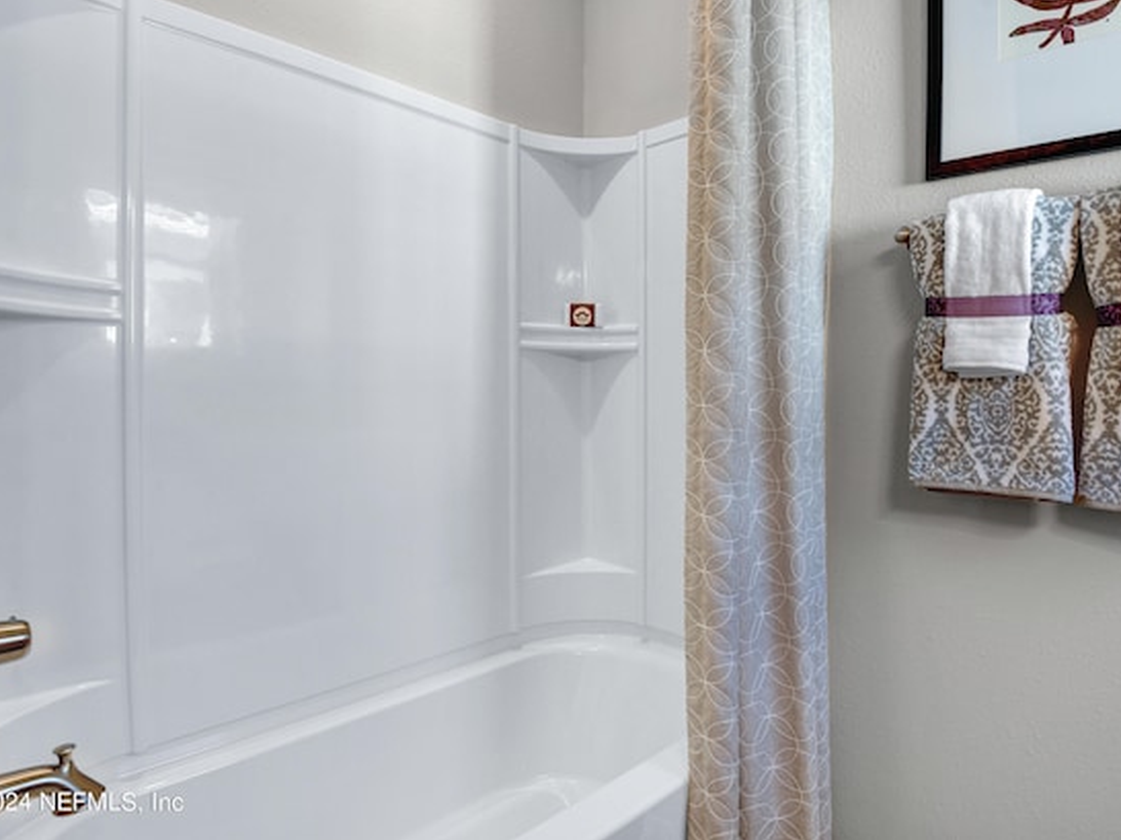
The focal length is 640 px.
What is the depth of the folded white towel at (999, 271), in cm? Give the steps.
Opposite edges: (994, 191), (980, 377)
Actual size ~ 32.3 cm
Size in pixels = sqrt((994 - 980)**2 + (377 - 191)**2) = 187 px
Depth = focal length * actual size / size in pixels = 640 * 32.3 / 187 = 110.5 cm
